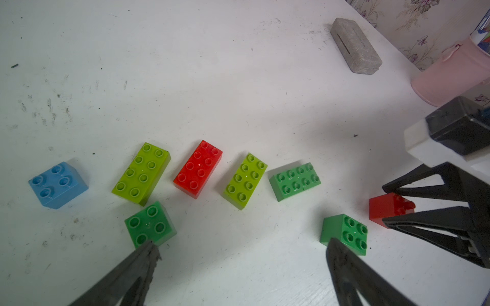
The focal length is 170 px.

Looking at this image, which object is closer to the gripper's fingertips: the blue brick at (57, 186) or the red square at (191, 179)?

The red square

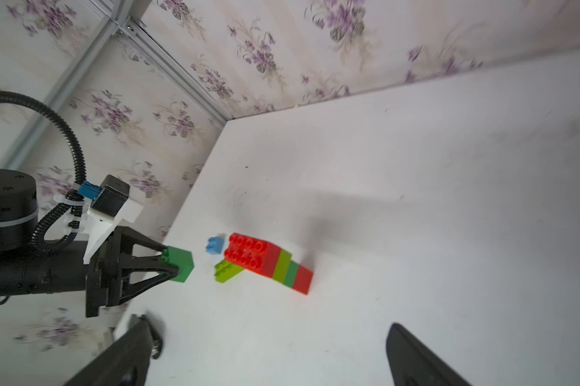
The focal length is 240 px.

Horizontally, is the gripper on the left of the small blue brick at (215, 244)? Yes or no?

No

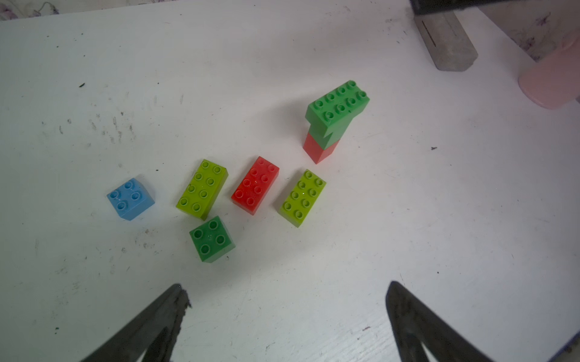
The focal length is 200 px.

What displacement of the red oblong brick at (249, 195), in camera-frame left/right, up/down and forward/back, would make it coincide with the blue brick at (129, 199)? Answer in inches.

5.1in to the left, 0.1in down and 0.7in back

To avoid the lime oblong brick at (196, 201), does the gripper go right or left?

Right

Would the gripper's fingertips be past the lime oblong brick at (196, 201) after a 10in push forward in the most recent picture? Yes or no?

Yes

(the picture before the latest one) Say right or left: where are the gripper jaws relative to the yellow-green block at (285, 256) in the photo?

Left

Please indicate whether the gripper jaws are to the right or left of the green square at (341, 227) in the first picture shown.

Left

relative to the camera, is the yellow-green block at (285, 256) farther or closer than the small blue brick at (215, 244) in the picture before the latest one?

Closer

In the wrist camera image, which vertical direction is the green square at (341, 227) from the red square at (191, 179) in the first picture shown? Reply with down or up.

Down

